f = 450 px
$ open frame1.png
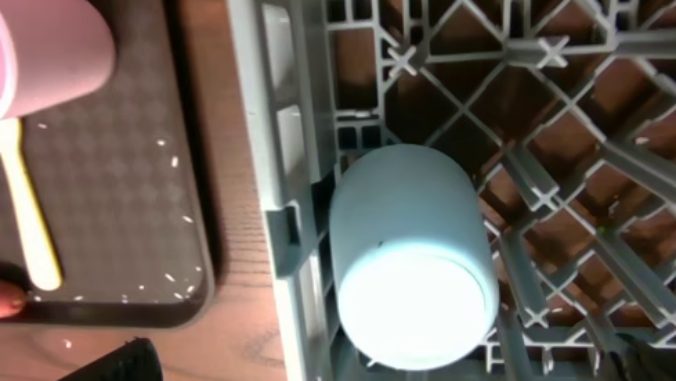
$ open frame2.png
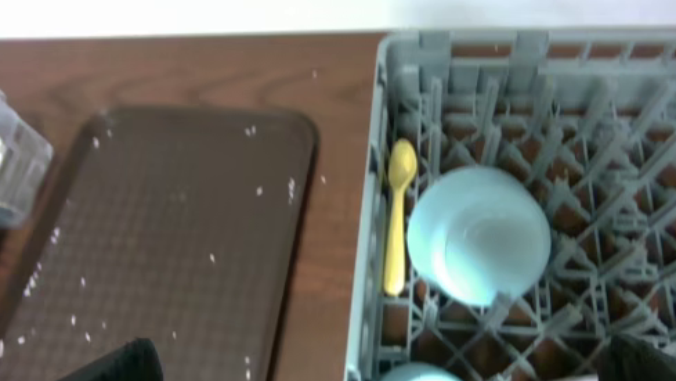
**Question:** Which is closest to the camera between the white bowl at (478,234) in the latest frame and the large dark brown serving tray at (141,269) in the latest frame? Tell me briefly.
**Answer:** The white bowl is closest.

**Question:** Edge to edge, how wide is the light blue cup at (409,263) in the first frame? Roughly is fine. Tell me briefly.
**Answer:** My estimate is 6 cm.

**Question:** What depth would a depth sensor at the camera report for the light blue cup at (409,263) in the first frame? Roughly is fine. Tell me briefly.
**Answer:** Around 15 cm.

